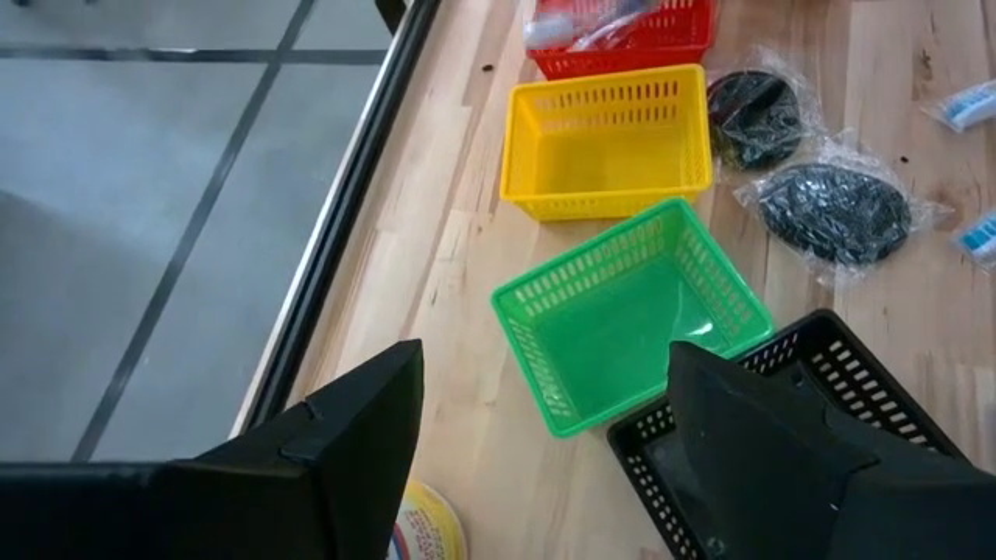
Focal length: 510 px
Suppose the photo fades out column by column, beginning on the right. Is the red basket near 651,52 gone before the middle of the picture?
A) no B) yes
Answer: B)
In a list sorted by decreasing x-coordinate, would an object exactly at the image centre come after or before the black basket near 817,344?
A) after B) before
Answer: A)
